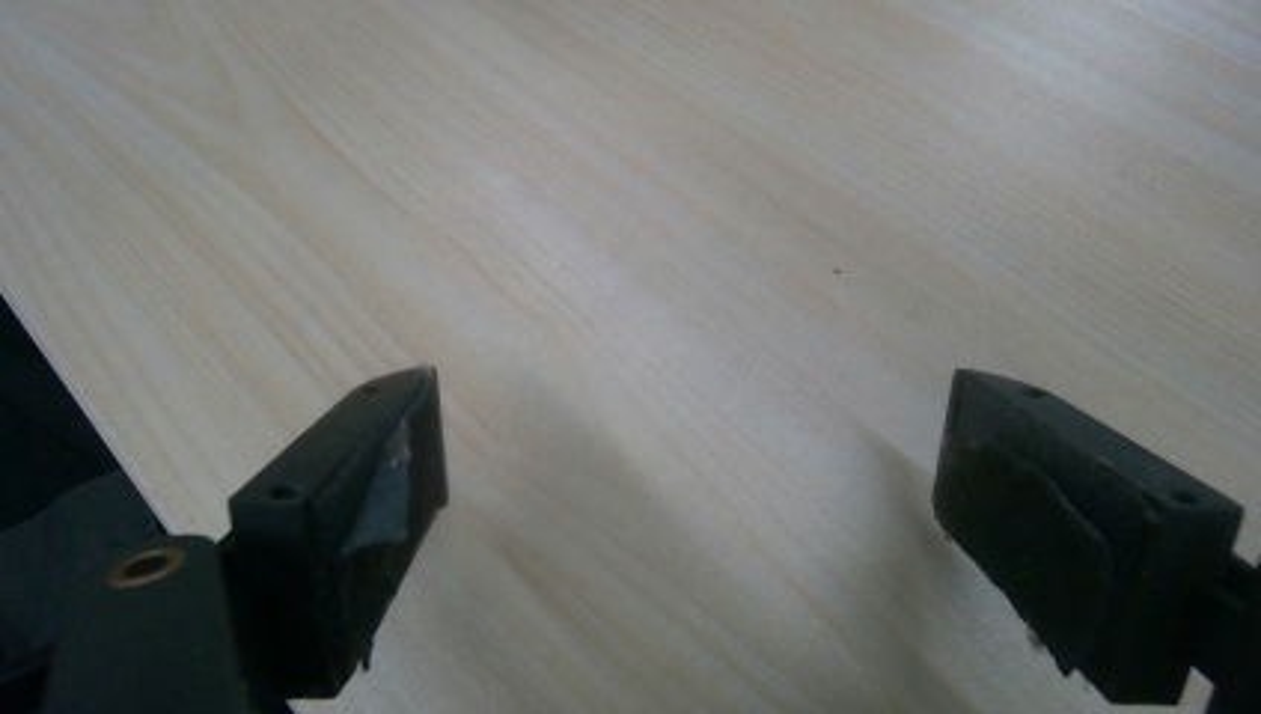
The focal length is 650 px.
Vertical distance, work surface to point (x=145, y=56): 0.000 metres
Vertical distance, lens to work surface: 0.115 metres
